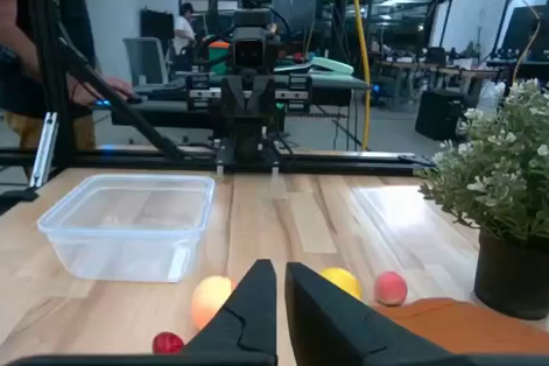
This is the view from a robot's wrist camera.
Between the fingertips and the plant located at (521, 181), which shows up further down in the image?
The fingertips
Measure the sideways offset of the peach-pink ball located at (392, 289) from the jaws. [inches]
Right 5.6in
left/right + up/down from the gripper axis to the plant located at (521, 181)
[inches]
Right 8.4in and down 0.9in
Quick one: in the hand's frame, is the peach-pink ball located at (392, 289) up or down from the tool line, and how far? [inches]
Down 5.7in
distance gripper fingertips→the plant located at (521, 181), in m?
Around 0.286m
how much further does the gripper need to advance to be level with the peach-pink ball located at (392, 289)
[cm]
Around 22.6cm
